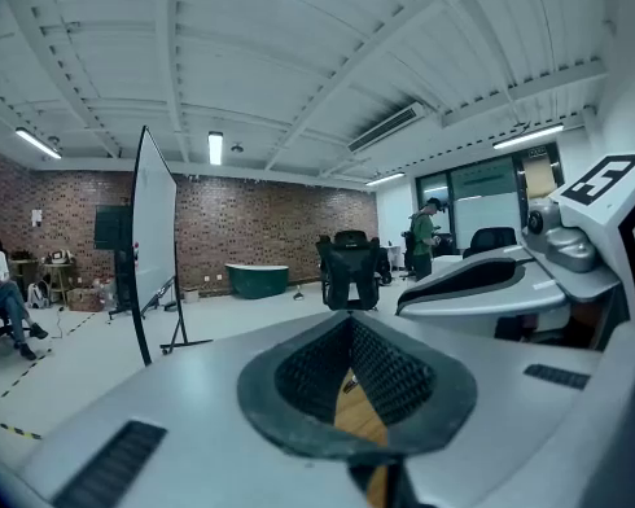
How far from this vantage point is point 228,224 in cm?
398.9

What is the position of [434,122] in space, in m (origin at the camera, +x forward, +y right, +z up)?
(1.978, 1.572, 1.764)

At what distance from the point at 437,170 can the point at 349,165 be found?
2.293 metres

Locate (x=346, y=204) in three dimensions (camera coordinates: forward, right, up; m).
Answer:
(5.425, 0.822, 1.426)

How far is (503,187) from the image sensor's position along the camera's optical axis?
291.5 centimetres

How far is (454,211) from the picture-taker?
4.063 metres

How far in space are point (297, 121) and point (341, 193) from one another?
9.890 ft

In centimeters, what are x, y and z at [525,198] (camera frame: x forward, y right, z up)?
(254.6, 417.8, 94.5)

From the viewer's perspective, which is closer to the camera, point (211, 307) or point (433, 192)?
point (211, 307)

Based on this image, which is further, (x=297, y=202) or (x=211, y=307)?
(x=297, y=202)

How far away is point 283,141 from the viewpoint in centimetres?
304.3

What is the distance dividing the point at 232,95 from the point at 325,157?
2.455 metres

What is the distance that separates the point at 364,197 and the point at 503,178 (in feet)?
12.616

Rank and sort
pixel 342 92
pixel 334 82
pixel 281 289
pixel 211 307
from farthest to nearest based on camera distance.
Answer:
1. pixel 281 289
2. pixel 211 307
3. pixel 342 92
4. pixel 334 82

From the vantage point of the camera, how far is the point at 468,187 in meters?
3.630

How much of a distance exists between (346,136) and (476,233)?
2.860 meters

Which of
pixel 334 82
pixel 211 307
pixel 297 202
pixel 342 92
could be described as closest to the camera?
pixel 334 82

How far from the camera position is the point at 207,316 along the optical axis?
2920mm

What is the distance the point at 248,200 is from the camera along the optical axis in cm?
413.6

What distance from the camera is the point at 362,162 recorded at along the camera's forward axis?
4.027 meters

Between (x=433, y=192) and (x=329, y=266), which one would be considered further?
(x=433, y=192)

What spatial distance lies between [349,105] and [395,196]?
11.539 ft

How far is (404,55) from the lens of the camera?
1.189m
